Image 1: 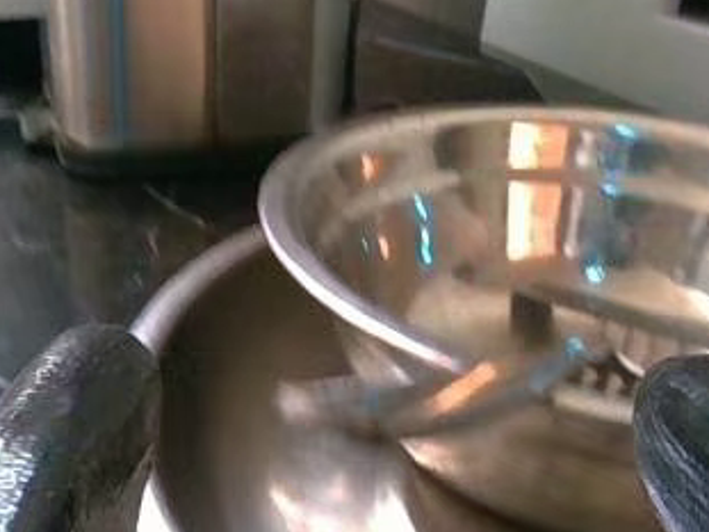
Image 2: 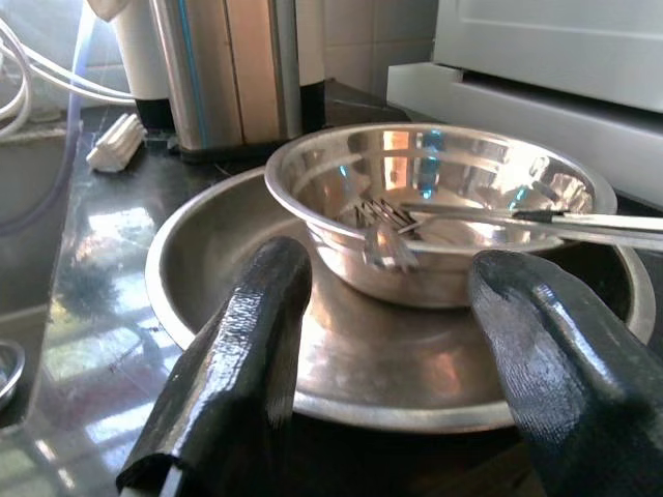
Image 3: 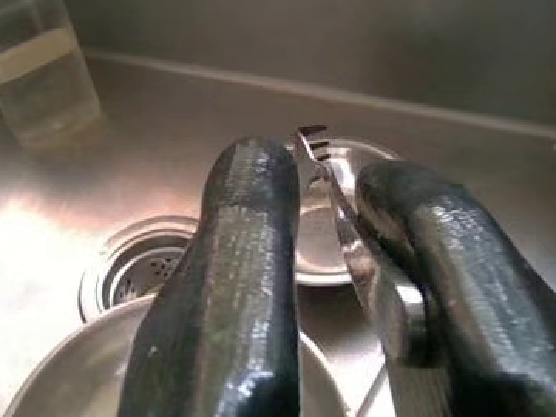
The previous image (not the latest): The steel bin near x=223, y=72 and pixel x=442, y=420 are 30.5 cm apart.
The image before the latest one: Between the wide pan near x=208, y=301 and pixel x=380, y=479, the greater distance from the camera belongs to the wide pan near x=208, y=301.
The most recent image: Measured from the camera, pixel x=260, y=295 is 6.2 cm away.
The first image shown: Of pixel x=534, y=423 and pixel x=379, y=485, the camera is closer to pixel x=534, y=423.
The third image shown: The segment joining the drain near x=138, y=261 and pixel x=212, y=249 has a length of 39.0 cm.
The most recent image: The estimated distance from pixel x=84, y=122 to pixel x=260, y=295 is 50.1 cm.
